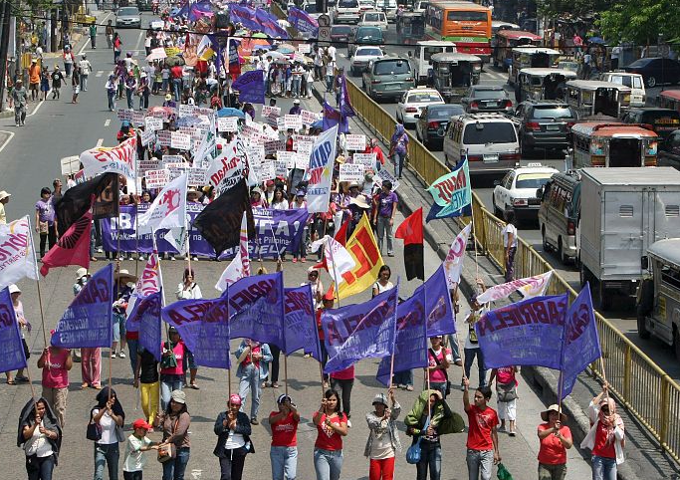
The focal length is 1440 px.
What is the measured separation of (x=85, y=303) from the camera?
17474 millimetres

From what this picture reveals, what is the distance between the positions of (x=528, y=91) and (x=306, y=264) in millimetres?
24102

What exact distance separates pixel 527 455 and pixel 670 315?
4.67 m

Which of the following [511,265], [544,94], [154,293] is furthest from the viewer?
[544,94]

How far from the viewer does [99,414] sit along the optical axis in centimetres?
1556

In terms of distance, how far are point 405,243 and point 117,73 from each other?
32.8 m

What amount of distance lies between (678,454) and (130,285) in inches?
351

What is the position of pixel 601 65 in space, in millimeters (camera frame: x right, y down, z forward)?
(11974, -7991, 66003)

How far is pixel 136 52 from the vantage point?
74170 mm

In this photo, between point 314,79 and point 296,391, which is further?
point 314,79

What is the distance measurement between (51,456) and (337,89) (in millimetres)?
38917

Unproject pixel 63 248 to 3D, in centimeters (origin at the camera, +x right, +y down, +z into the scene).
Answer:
(-402, 12, 2100)

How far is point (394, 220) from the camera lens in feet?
114

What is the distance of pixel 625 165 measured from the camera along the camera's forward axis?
1368 inches

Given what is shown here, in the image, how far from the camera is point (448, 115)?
43864 mm

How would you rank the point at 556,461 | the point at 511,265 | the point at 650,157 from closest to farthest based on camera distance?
the point at 556,461
the point at 511,265
the point at 650,157

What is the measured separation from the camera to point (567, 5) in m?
73.8

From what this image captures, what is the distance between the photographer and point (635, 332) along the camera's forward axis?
79.5 ft

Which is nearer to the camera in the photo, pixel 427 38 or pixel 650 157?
pixel 650 157

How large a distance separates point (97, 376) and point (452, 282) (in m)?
5.34

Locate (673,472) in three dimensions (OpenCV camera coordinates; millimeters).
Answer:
(3954, 2756, 17088)

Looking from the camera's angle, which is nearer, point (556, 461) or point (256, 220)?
point (556, 461)

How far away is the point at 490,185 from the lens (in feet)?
126
